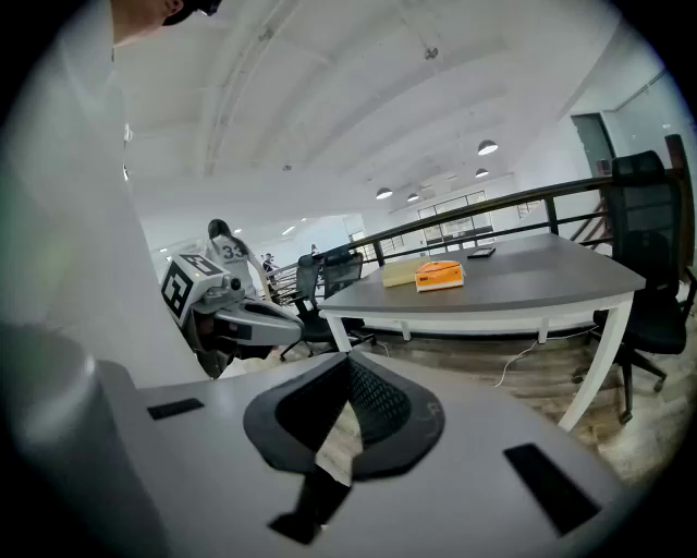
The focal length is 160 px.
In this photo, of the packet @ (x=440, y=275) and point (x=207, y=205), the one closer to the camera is the packet @ (x=440, y=275).
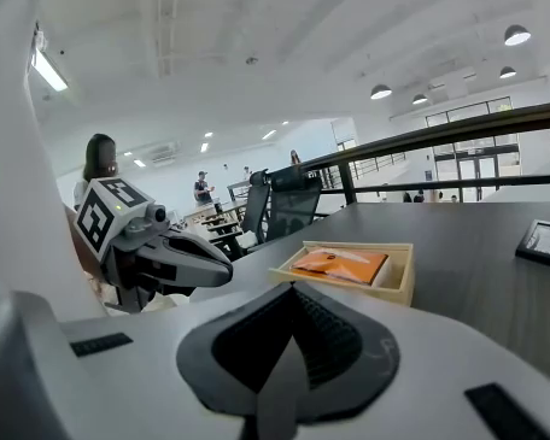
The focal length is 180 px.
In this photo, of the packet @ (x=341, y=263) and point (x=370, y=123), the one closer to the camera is the packet @ (x=341, y=263).
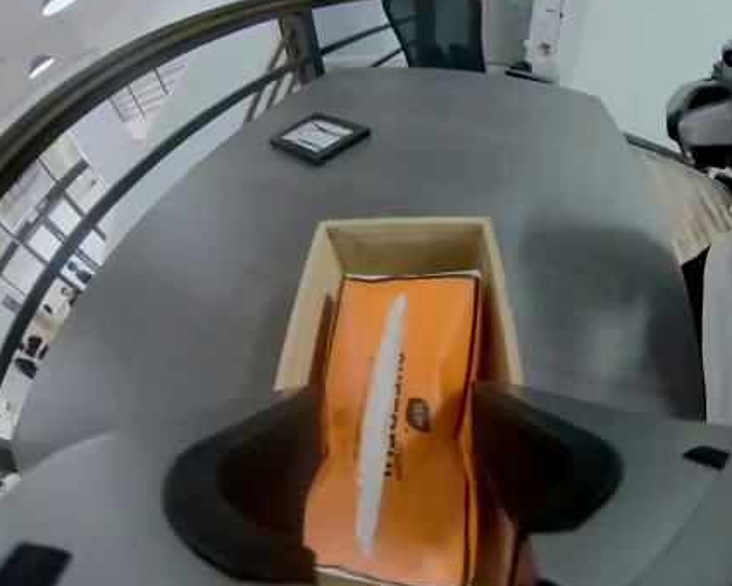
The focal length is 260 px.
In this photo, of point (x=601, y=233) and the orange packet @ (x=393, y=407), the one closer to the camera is the orange packet @ (x=393, y=407).
